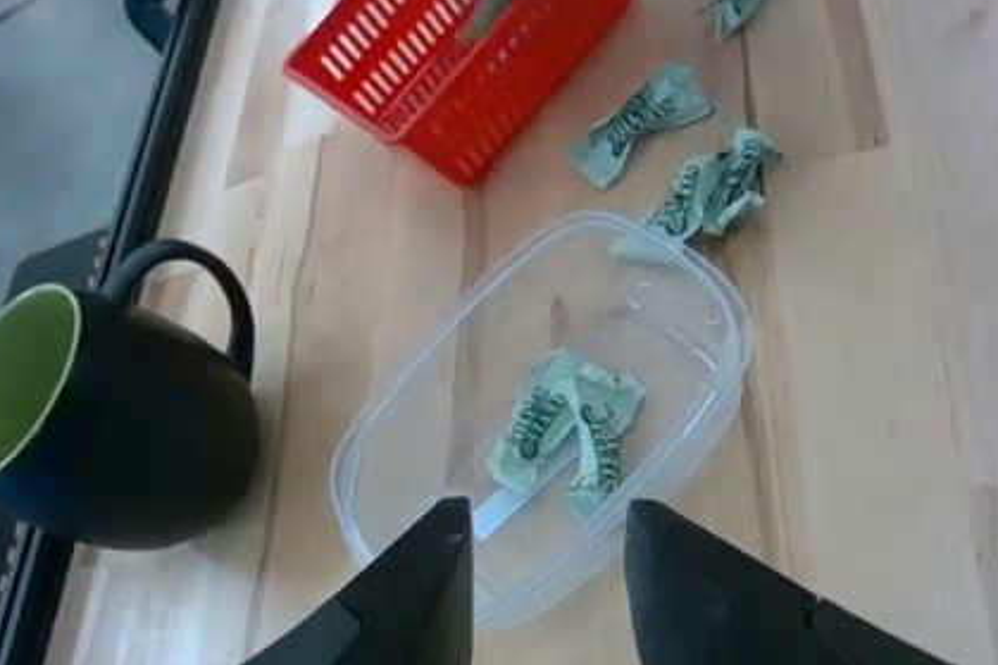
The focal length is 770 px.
[request] When laying out callouts, which side of the mug at x=101, y=430, right or left, is farther from the gripper?
A. left B. right
[reply] A
[request] Suppose a hand presses on the camera-view right side of the mug at x=101, y=430 and shoves it sideways; will the mug at x=101, y=430 go toward the gripper or away from the gripper?
A. away from the gripper B. toward the gripper
[reply] A
